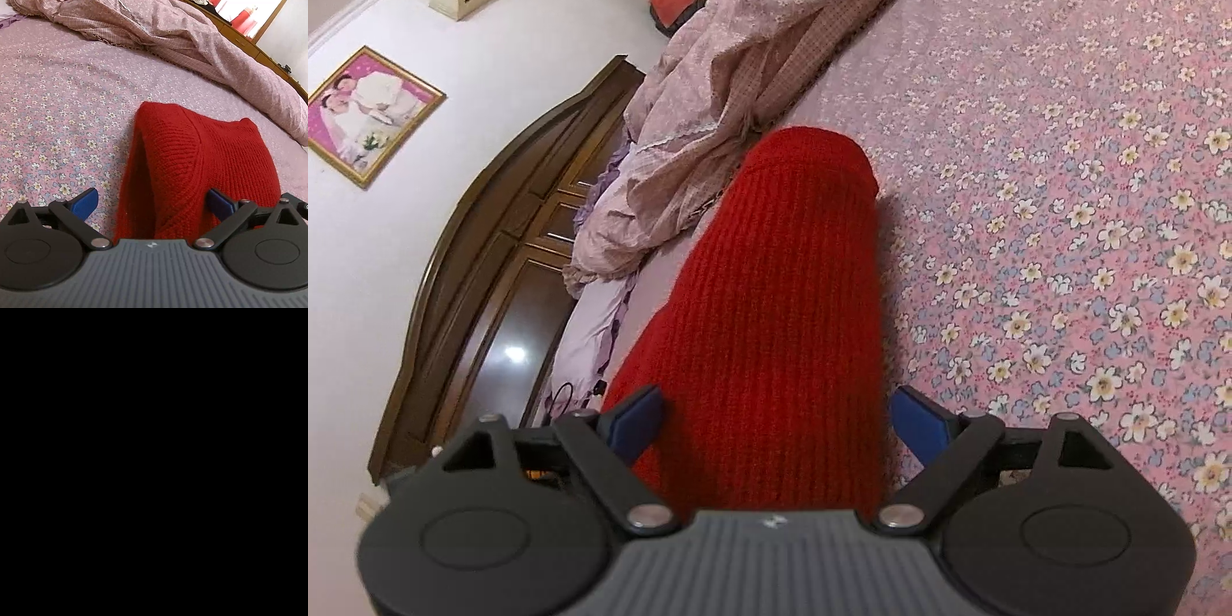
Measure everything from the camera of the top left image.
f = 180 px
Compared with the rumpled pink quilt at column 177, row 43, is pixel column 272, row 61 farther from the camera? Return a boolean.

true

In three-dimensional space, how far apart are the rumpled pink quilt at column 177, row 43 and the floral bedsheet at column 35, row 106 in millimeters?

431 millimetres

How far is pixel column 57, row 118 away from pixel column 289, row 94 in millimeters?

917 millimetres

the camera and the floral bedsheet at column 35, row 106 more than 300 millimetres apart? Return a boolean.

false

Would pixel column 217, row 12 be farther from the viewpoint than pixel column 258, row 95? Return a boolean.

true

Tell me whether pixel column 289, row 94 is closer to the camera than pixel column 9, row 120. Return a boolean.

false

